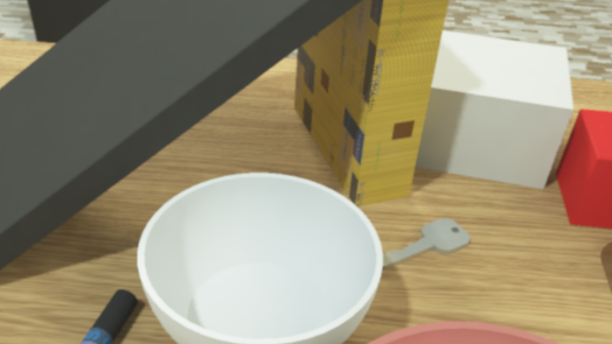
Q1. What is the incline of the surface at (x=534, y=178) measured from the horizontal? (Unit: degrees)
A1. 90

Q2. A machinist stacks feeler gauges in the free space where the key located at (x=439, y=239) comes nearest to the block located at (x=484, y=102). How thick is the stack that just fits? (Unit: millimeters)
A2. 42

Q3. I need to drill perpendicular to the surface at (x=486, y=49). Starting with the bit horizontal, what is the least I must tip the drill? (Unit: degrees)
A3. 90

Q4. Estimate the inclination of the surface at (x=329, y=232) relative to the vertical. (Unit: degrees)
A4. 18

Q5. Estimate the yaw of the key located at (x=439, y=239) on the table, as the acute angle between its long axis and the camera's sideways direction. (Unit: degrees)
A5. 31

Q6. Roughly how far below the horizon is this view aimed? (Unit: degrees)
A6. 38

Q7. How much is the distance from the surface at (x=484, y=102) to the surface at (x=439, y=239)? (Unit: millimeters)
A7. 73

